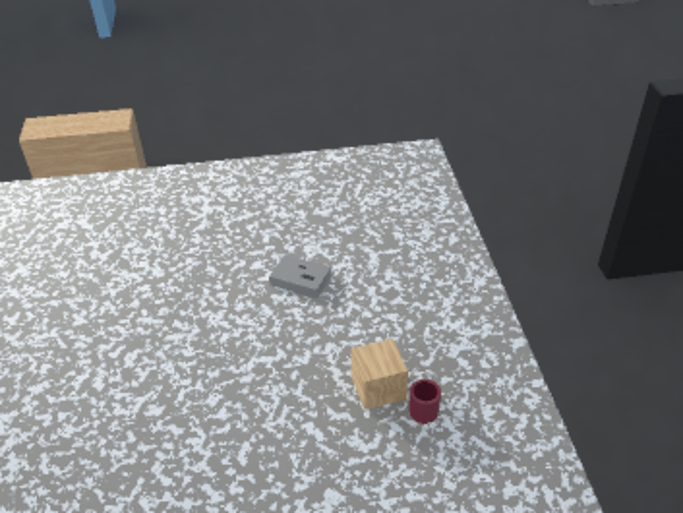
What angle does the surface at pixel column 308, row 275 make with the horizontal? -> Roughly 2 deg.
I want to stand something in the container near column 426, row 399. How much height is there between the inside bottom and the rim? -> Roughly 4 centimeters.
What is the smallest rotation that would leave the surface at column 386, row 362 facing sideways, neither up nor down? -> Roughly 90 deg.
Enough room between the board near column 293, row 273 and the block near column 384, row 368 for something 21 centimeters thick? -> No.
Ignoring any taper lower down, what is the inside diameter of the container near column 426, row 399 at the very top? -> Roughly 3 centimeters.
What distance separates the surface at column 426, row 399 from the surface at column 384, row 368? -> Roughly 7 centimeters.
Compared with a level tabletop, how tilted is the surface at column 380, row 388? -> Roughly 89 deg.
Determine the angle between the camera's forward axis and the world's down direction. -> Roughly 48 deg.
